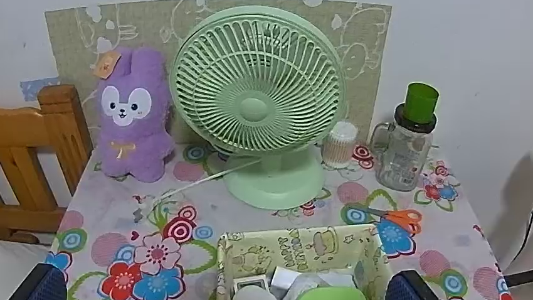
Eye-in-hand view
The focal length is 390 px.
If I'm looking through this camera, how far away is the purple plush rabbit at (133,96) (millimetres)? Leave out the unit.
616
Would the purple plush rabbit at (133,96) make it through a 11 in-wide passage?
Yep
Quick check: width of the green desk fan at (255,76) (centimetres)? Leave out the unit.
21.8
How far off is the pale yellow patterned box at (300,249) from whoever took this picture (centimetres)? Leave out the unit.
46.6
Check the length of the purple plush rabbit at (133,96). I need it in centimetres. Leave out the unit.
22.2
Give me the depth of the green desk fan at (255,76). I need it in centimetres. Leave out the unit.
42.3
